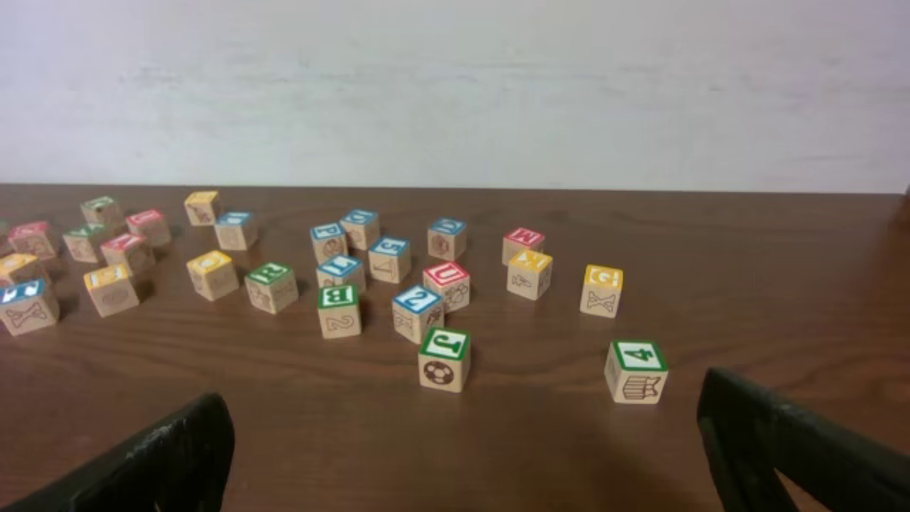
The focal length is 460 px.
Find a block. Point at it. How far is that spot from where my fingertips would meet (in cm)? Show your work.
Where the fingertips would meet: pixel (449, 423), depth ≈ 9.5 cm
Block: pixel (636, 371), depth ≈ 29.5 cm
Forward = object depth - fingertip depth = 29.5 - 9.5 = 20.0 cm
Right of the fingertips ≈ 12.0 cm
Down from the fingertips ≈ 4.1 cm
Total distance = √(forward² + right² + down²) = √(20.0² + 12.0² + 4.1²) = 23.7 cm
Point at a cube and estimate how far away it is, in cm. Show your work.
Position in the image: (418, 315)
Edge pixels: (418, 286), (418, 343)
Apparent size = 343 - 286 = 57 px
True size ≈ 4.5 cm
Depth = focal length · true size / apparent size = 460 · 4.5 / 57 = 36.3 cm
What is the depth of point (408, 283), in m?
0.431
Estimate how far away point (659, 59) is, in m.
0.531
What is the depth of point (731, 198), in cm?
59.1
